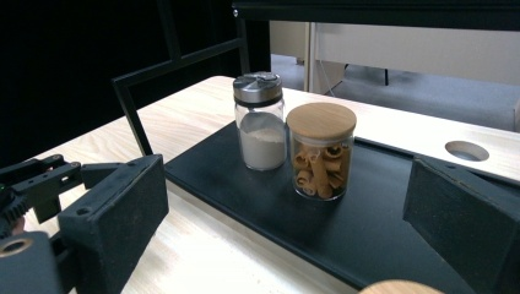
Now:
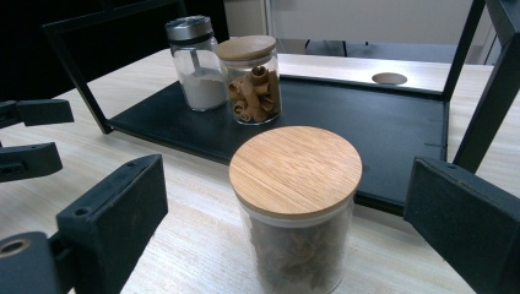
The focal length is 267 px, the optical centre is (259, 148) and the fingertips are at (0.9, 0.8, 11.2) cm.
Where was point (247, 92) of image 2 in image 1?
[316, 168]
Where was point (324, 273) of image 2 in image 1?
out of view
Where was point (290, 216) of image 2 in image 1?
out of view
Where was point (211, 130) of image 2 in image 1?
[269, 199]
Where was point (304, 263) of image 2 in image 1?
out of view
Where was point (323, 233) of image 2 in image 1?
out of view
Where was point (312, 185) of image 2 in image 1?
out of view
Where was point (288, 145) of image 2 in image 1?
out of view
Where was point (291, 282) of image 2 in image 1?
out of view
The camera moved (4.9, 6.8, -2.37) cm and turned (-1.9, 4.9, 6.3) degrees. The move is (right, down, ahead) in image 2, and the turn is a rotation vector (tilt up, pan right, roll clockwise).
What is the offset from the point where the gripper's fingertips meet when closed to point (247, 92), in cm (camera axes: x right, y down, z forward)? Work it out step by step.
In image 1: (316, 168)
Lens distortion: small
Without the rotation = (316, 168) rotated by (1.9, -4.9, -6.3) degrees = (294, 154)
Parallax in y = 154 - 92 = 62 px
Pixels from centre = 154 - 148 = 6 px
Depth = (focal length * move down - pixels from centre * move ahead) / parallax = (267 * 6.8 - 6 * (-2.37)) / 62 = (1815.6 - (-14.22)) / 62 = 1829.82 / 62 = 29.5 cm
Right of the camera = (x - centre x) * depth / focal length = (247 - 259) * 29.5 / 267 = -1.3 cm
Down from the camera = (y - centre y) * depth / focal length = (92 - 148) * 29.5 / 267 = -6.2 cm
Offset = (right, down, depth) - fingertips = (-1.3, -6.2, 29.5) - (0.9, 0.8, 11.2) = (-2.2, -7.0, 18.3) cm
Would the fingertips close on that exact spot? no
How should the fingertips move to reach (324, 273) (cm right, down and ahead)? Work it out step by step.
In image 1: out of view, so can't triangulate
Depth: about 15.1 cm
Right of the camera = (x - centre x) * depth / focal length = (324 - 259) * 15.1 / 267 = 3.7 cm
Down from the camera = (y - centre y) * depth / focal length = (273 - 148) * 15.1 / 267 = 7.1 cm
Offset = (right, down, depth) - fingertips = (3.7, 7.1, 15.1) - (0.9, 0.8, 11.2) = (2.8, 6.3, 3.9) cm
Would the fingertips close on that exact spot? no
